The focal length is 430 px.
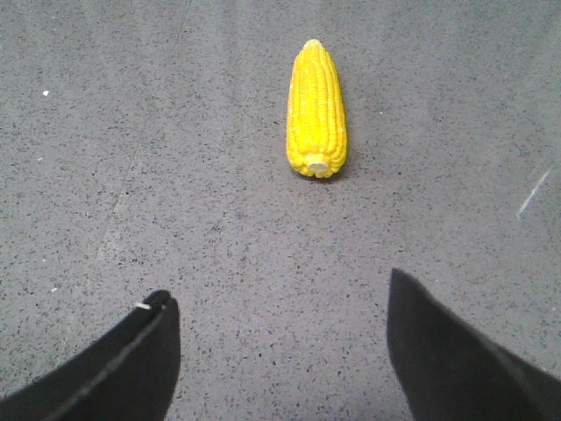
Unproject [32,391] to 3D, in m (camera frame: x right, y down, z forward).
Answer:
(-0.040, 0.031, 0.070)

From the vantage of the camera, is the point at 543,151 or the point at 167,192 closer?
the point at 167,192

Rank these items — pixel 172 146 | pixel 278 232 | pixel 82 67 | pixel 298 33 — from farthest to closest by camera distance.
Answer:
1. pixel 298 33
2. pixel 82 67
3. pixel 172 146
4. pixel 278 232

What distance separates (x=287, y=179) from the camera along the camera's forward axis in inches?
14.69

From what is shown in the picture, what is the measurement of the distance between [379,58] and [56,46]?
0.359 metres

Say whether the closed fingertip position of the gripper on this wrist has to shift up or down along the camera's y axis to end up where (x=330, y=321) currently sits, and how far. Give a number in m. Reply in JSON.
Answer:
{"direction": "down", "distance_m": 0.051}

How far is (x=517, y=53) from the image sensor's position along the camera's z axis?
19.81 inches

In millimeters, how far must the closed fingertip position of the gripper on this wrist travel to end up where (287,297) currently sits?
192

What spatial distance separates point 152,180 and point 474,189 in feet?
0.906

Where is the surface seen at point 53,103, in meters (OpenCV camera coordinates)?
(-0.217, -0.093, 0.421)

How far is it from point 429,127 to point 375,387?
0.255 meters

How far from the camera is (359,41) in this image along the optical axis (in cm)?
50.9

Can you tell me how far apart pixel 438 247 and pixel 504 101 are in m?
0.210

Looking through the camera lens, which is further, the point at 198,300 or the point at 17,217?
the point at 17,217

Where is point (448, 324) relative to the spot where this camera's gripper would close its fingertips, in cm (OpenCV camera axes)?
(3.2, -0.7, -2.7)

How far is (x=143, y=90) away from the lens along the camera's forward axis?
0.439 meters

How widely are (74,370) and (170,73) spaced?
1.392 ft

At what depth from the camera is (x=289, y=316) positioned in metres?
0.296

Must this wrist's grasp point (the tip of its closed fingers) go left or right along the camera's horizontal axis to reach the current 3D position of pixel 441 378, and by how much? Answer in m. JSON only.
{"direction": "right", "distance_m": 0.029}

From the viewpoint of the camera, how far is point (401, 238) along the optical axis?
0.340 meters

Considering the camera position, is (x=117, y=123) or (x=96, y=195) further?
(x=117, y=123)

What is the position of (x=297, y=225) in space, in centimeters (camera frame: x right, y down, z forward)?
(1.6, 2.0, 34.3)

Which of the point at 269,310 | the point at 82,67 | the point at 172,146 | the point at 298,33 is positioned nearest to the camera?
the point at 269,310

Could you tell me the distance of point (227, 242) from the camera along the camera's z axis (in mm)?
331

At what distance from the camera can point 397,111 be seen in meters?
0.434

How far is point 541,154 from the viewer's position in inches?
15.81
